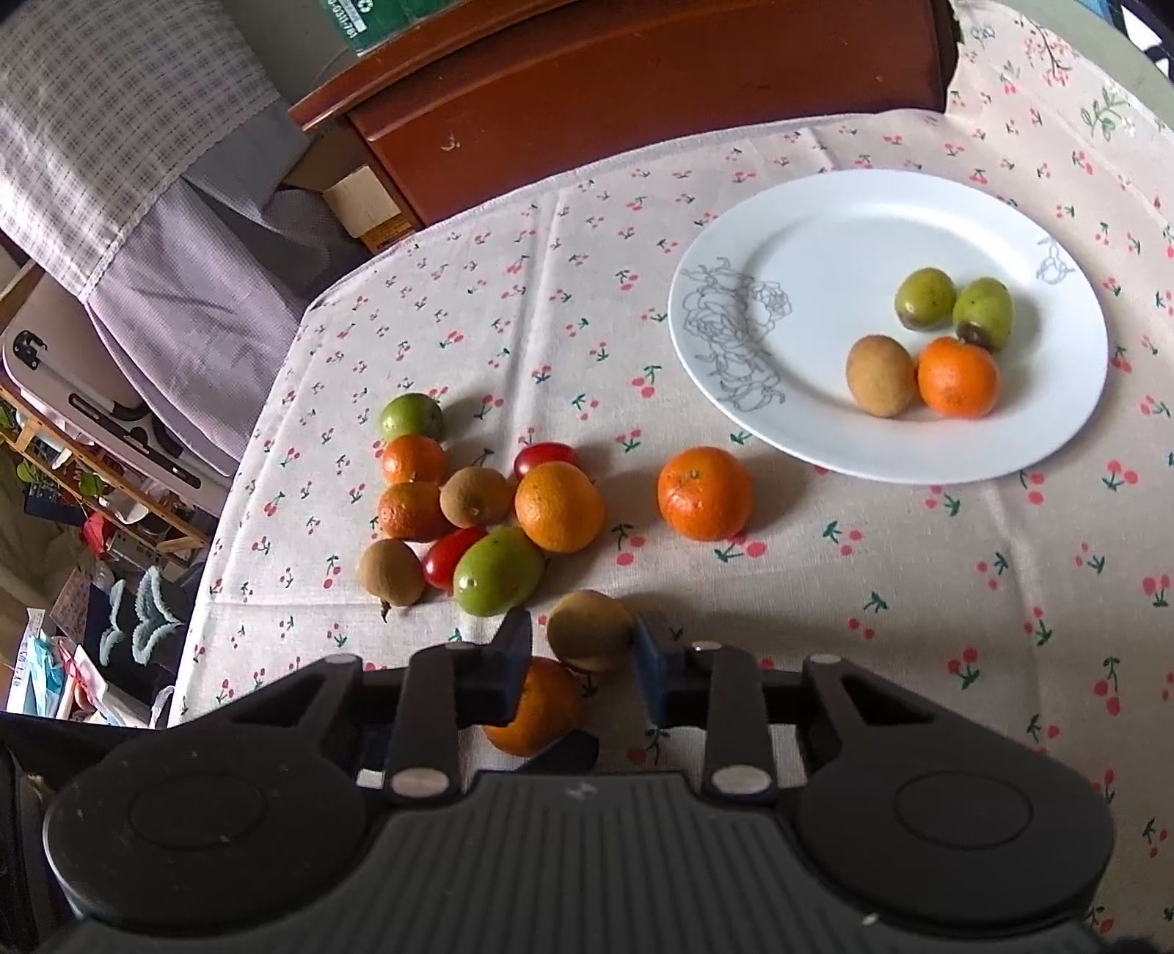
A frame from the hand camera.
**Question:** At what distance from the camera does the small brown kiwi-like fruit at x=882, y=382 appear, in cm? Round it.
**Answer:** approx. 16 cm

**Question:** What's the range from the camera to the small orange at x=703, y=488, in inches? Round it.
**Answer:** approx. 7 in

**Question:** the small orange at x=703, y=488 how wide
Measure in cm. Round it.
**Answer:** approx. 3 cm

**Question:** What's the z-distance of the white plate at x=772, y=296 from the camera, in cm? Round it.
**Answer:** approx. 23 cm

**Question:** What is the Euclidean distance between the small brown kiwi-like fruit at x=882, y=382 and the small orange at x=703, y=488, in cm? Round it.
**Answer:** approx. 7 cm

